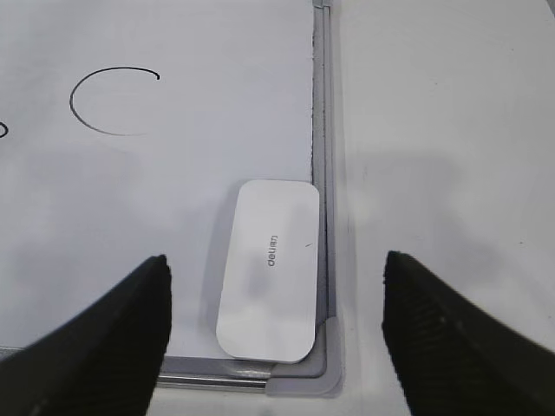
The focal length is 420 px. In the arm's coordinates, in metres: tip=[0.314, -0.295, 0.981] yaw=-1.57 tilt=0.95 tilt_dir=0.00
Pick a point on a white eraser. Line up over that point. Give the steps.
White eraser: pixel (269, 269)
Spot straight below the gripper: (271, 364)
Offset right in the picture ≈ -0.001 m
Offset up in the picture ≈ 0.058 m
Picture right, in the arm's axes = (cos(yaw), sin(yaw)) = (cos(-1.57), sin(-1.57)) = (0.001, -1.000)
Picture up, in the arm's axes = (-sin(yaw), cos(yaw)) = (1.000, 0.001)
Move = offset right × picture right + offset up × picture up = -0.001 × (0.001, -1.000) + 0.058 × (1.000, 0.001) = (0.058, 0.001) m
New position = tip + move = (0.314, -0.295) + (0.058, 0.001) = (0.372, -0.294) m
Distance to move = √(0.058² + 0.001²) = 0.058 m
Already lined up (within 0.02 m)? 0.058 ≥ 0.02, so no
